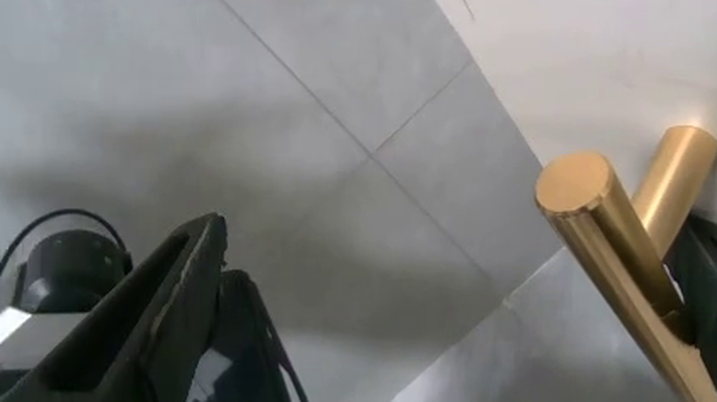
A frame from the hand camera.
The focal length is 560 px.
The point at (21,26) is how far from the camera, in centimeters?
The camera is 51.4 cm from the point at (21,26).

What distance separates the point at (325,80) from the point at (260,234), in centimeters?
Somewhere around 20.2 cm.

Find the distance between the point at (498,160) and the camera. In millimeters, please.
I'd say 673 mm.

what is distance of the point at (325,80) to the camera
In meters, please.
About 0.579 m.

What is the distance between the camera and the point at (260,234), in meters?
Maybe 0.667 m.

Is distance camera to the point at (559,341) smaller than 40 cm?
No.

